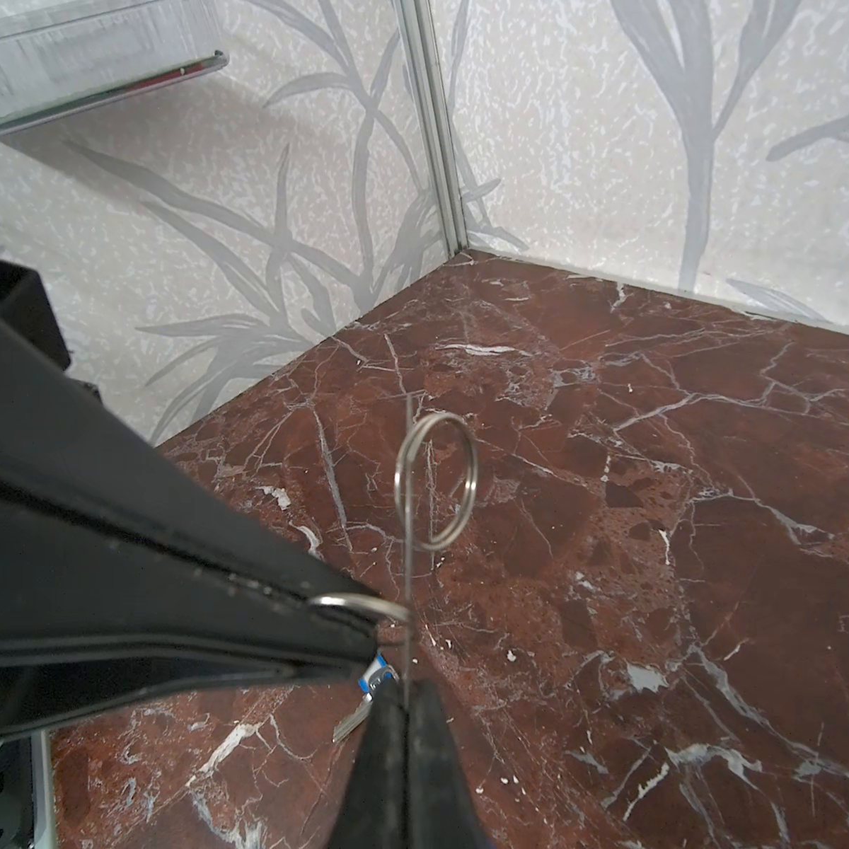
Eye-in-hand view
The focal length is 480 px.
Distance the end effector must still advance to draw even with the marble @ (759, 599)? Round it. ~16 cm.
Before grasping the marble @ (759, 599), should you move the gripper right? Yes.
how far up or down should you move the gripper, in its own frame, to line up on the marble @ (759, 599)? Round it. 13 cm down.
